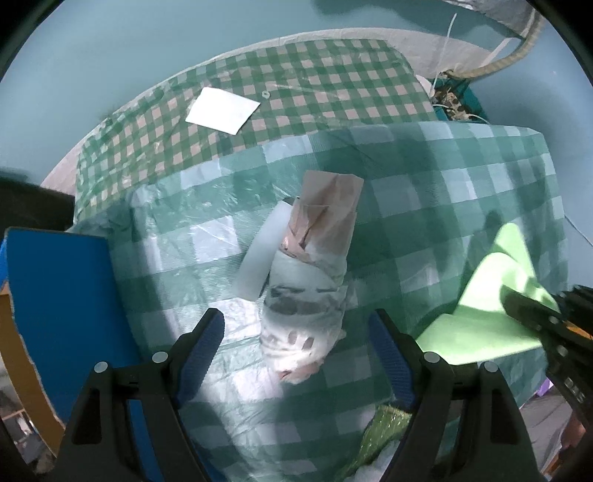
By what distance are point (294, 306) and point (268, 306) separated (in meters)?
0.02

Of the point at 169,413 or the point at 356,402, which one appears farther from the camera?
the point at 356,402

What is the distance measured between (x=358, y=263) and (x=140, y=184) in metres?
0.62

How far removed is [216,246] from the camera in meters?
0.16

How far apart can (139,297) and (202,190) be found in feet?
0.34

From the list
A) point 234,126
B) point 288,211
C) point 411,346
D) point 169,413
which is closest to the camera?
point 169,413

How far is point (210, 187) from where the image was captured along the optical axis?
15.6 cm

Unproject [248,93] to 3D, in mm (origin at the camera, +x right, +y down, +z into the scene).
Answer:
(-121, -404, 482)

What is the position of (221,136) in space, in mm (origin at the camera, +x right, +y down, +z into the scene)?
(-177, -271, 480)

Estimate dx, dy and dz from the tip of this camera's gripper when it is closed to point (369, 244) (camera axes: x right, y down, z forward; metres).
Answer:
(0.052, -0.038, 0.023)

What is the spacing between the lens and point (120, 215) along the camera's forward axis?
6.12 inches

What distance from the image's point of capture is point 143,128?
19.79 inches

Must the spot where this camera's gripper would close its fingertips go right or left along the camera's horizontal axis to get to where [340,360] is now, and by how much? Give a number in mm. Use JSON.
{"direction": "right", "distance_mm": 33}

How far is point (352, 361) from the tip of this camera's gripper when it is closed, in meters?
0.07

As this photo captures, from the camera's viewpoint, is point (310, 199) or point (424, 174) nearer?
point (310, 199)

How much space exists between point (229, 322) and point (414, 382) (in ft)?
0.42

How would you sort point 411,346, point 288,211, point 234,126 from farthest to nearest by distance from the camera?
point 234,126 > point 288,211 > point 411,346

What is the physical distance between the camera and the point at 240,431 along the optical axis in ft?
0.49

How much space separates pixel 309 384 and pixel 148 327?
139 mm

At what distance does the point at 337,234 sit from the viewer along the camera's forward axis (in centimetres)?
10.7

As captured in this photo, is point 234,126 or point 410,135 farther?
point 234,126

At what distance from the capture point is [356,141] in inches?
6.10

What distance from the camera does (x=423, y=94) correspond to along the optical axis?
456mm

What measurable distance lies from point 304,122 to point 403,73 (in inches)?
14.20

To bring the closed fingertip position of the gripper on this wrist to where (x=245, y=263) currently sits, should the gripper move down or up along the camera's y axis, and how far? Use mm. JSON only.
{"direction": "up", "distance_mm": 26}

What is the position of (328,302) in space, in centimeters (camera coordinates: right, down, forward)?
(1.6, 2.5, 10.4)

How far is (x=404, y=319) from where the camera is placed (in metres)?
0.15
